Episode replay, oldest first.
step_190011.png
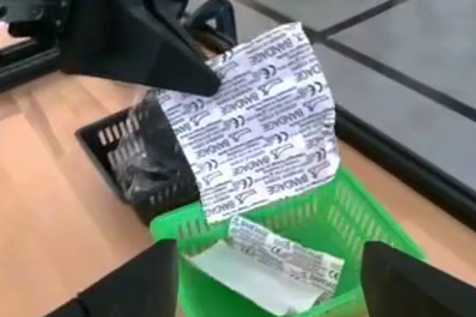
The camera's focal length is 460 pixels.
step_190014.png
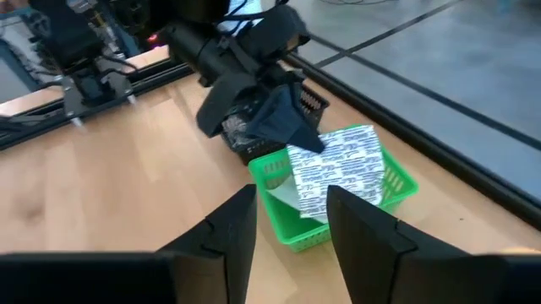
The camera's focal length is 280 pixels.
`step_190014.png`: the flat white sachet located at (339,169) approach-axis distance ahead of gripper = 15.8 cm.
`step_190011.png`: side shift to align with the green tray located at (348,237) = Right: 8.1 cm.
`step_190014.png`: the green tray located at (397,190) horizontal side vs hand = Right.
